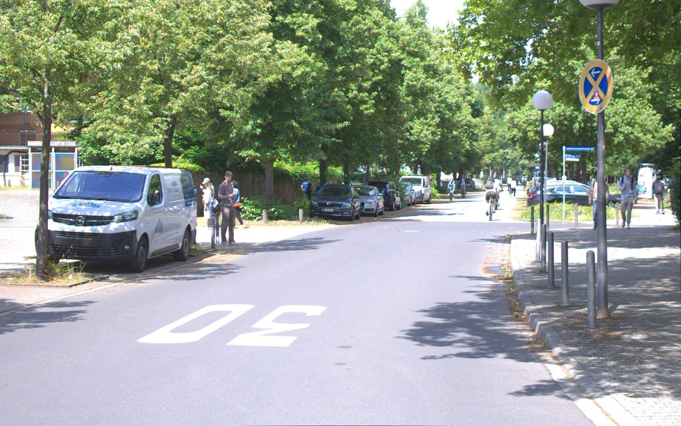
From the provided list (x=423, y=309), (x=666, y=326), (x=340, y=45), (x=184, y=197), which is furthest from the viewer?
(x=340, y=45)

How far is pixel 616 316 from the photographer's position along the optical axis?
13.3 metres

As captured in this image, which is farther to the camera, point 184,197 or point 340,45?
point 340,45

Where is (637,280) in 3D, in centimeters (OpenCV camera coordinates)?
(441, 106, 1788)

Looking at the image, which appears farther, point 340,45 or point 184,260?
point 340,45

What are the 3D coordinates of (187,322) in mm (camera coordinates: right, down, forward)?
(-1648, 1233, 13295)

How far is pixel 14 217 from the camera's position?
41.7 m

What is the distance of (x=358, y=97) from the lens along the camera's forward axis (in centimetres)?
5190

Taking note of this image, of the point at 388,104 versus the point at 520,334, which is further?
the point at 388,104

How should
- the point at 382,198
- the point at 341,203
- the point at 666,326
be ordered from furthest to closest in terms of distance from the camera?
1. the point at 382,198
2. the point at 341,203
3. the point at 666,326

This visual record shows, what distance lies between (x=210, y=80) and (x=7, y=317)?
12.2 meters

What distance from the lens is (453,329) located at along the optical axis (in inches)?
512

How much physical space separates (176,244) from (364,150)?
30.8m

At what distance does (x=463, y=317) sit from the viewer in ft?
46.8

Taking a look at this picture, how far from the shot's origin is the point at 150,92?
24784mm

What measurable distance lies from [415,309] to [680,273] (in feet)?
19.6

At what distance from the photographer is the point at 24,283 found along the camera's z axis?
18571 mm

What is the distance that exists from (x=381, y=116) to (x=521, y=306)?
41.5 meters

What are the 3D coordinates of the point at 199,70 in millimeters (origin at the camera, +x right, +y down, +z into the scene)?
(-2951, -2920, 25850)

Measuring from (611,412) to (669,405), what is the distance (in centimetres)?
45

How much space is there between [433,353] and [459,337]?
1.40m

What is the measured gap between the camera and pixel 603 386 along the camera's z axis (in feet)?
30.5

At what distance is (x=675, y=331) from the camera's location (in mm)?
12041
